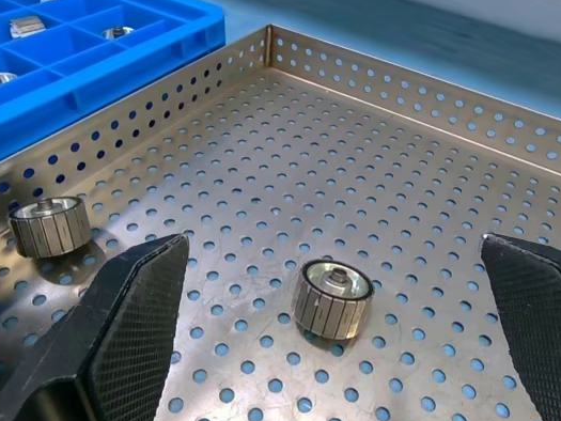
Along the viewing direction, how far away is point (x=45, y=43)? Maybe 33.3 cm.
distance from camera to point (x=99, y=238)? Somewhere near 24.1 cm.
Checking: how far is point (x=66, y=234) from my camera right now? 21.3 cm or so.
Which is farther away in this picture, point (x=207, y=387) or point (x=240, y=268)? My answer is point (x=240, y=268).
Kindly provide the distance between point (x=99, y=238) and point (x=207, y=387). roughly 10.8 cm
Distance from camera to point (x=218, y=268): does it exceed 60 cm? no
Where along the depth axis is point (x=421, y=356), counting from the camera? Point (x=421, y=356) sits about 20.2 cm away.
